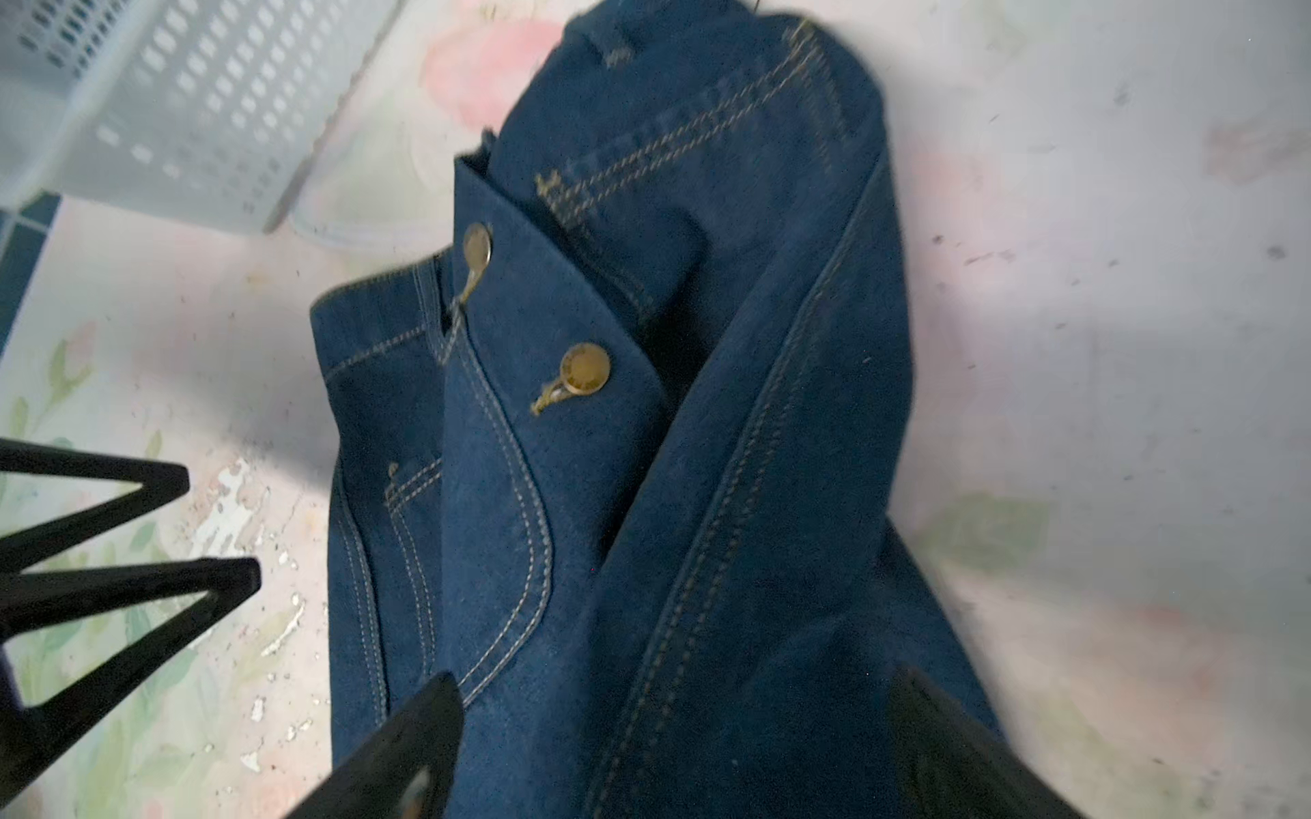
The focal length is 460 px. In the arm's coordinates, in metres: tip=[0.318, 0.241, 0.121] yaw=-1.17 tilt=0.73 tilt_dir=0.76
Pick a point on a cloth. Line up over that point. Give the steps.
Cloth: at (644, 561)
Where the gripper would land: (695, 654)
Error right in the image: about -0.013 m
Error up in the image: about 0.022 m
Image right, in the arm's axes = (cos(yaw), sin(yaw)) = (cos(-1.17), sin(-1.17)) = (0.390, -0.921)
Image up, in the arm's axes = (-sin(yaw), cos(yaw)) = (0.921, 0.390)
Move = error right * image right + error up * image up = -0.013 * (0.390, -0.921) + 0.022 * (0.921, 0.390) = (0.015, 0.021) m
New position = tip + move = (0.318, 0.241) + (0.015, 0.021) = (0.333, 0.262) m
Length of the move = sqrt(0.015^2 + 0.021^2) = 0.026 m
Lined up to begin with (within 0.02 m)? 0.026 >= 0.02, so no
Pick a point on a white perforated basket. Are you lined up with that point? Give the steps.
White perforated basket: at (171, 104)
Where the gripper would land: (695, 654)
Error right in the image: about -0.279 m
Error up in the image: about 0.239 m
Image right, in the arm's axes = (cos(yaw), sin(yaw)) = (cos(-1.17), sin(-1.17)) = (0.390, -0.921)
Image up, in the arm's axes = (-sin(yaw), cos(yaw)) = (0.921, 0.390)
Move = error right * image right + error up * image up = -0.279 * (0.390, -0.921) + 0.239 * (0.921, 0.390) = (0.111, 0.350) m
New position = tip + move = (0.318, 0.241) + (0.111, 0.350) = (0.429, 0.591) m
Length of the move = sqrt(0.111^2 + 0.350^2) = 0.367 m
Lined up (within 0.02 m)? 0.367 >= 0.02, so no
